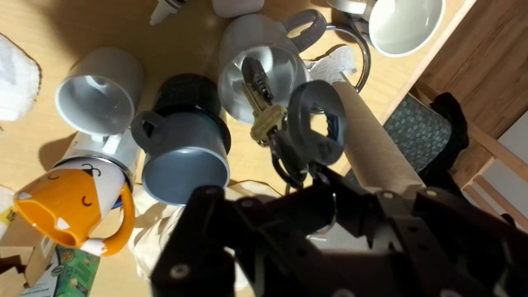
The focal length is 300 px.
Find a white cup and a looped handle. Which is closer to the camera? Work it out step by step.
White cup: pixel (97, 95), depth ≈ 34.8 cm
Looped handle: pixel (308, 15), depth ≈ 31.4 cm
Comparison: 31.4 < 34.8
Closer: looped handle
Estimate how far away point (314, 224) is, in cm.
14.0
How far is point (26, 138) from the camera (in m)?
0.42
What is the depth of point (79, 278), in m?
0.51
